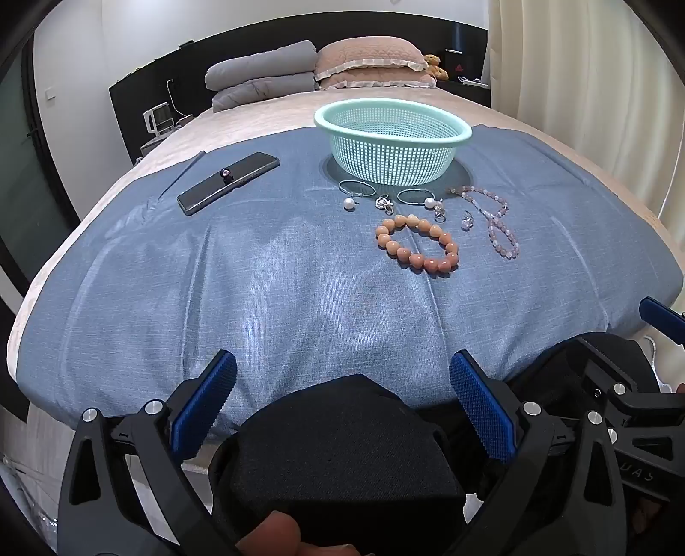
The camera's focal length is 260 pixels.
<question>I'm trying to tell which is farther from the camera, the dark phone near (229, 181) or pixel (355, 376).</question>
<answer>dark phone near (229, 181)</answer>
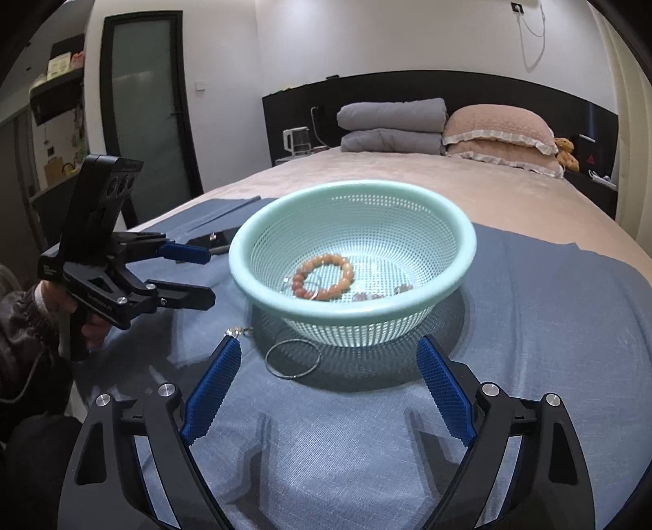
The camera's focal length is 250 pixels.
<question>I'm trying to tell which is farther from the camera, pixel (269, 200) or pixel (508, 230).</question>
<answer>pixel (269, 200)</answer>
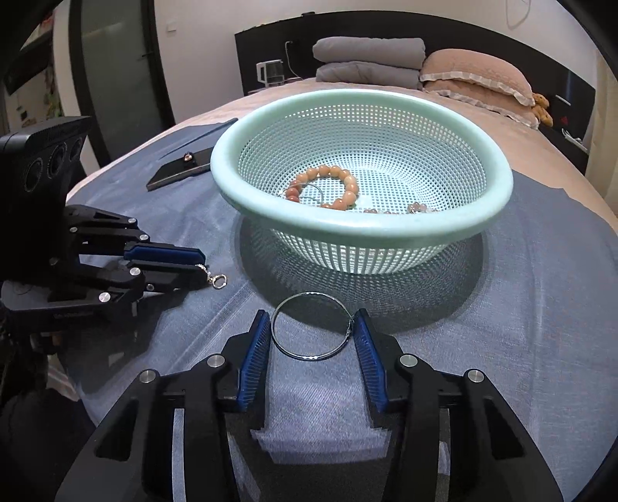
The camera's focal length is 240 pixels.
<question>I'm trying to tell which is farther from the camera, pixel (482, 107) or the green basket near (498, 170).</question>
<answer>pixel (482, 107)</answer>
